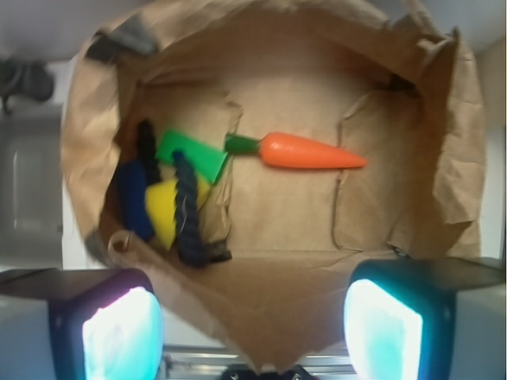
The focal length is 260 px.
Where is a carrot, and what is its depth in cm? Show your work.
Location: (280, 150)
Edges: (225, 142), (366, 160)
Span in pixels = √((366 - 225)² + (160 - 142)²) = 142 px
Actual span ≈ 12.7 cm
Depth = focal length · actual span / span in pixels = 260 · 12.7 / 142 = 23.3 cm
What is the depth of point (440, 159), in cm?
13.9
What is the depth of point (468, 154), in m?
0.133
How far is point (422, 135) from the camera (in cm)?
21.6
